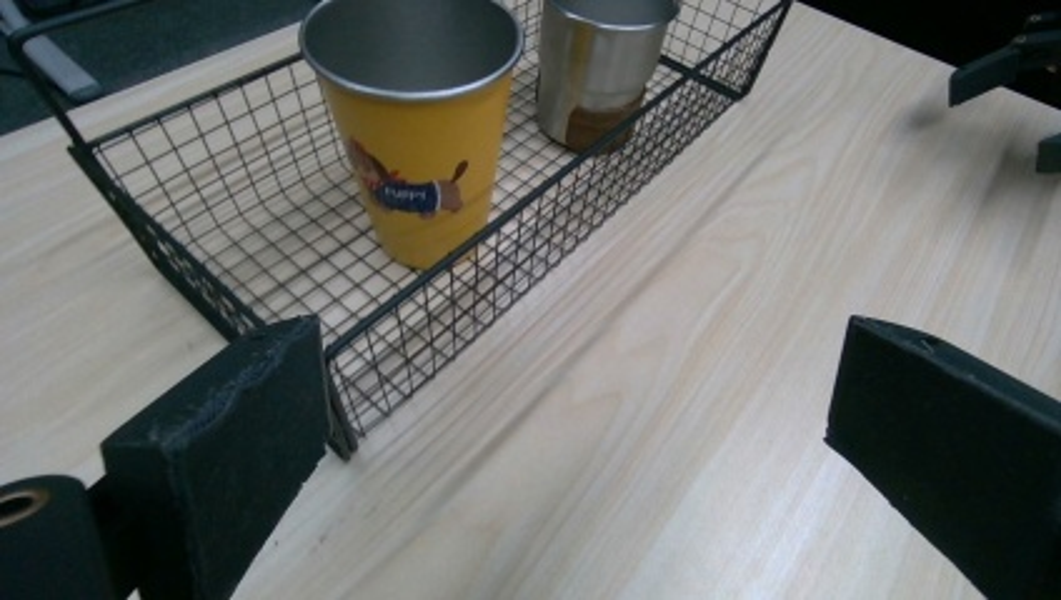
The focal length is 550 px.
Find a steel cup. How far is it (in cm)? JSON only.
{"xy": [601, 61], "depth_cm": 29.2}
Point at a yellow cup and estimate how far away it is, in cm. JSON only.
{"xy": [416, 128], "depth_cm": 19.9}
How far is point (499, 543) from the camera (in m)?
0.212
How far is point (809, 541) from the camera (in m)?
0.222
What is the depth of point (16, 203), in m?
0.289
